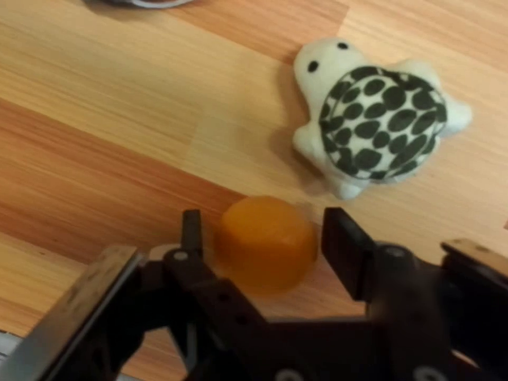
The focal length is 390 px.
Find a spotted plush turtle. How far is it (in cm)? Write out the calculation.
Position in the image: (380, 124)
Endpoints: (306, 45), (418, 169)
Size in pixels = sqrt((418 - 306)**2 + (169 - 45)**2) = 167 px
Actual size ~ 6.6 cm
Distance from the camera = focal length * actual size / size in pixels = 390 * 6.6 / 167 = 15.4 cm
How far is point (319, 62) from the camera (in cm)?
15.1
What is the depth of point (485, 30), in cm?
16.9
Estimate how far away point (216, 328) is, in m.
0.084
